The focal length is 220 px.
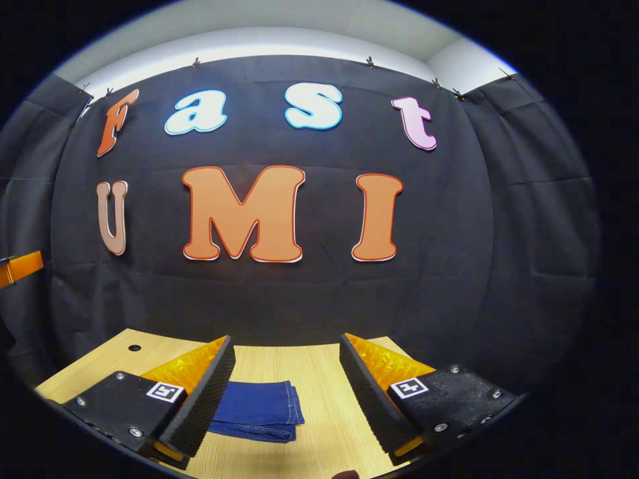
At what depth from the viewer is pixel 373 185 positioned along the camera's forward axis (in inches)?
25.80

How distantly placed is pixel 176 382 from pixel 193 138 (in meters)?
0.694

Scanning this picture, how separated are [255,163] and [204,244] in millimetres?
310

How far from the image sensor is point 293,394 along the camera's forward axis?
0.394 meters

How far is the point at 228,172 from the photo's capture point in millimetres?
551

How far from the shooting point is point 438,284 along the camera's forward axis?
771 mm

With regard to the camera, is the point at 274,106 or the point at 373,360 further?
the point at 274,106

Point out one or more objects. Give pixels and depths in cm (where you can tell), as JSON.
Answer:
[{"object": "pale wood-grain worktop", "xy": [319, 379], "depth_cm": 49.7}, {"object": "dark blue denim jeans", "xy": [257, 412]}]

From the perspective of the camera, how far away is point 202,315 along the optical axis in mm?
589

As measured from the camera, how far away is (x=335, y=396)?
42.0cm

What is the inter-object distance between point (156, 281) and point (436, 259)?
1027 mm

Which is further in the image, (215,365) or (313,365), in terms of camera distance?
(313,365)

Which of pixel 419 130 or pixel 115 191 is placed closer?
pixel 115 191

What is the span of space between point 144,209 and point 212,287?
36.6 centimetres

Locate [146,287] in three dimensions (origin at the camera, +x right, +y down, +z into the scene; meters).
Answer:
(-0.579, 0.186, 0.535)

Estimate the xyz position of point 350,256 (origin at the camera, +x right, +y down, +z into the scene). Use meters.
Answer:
(0.100, 0.060, 0.674)

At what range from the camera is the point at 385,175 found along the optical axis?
0.661 meters

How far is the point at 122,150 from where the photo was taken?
1.417 ft
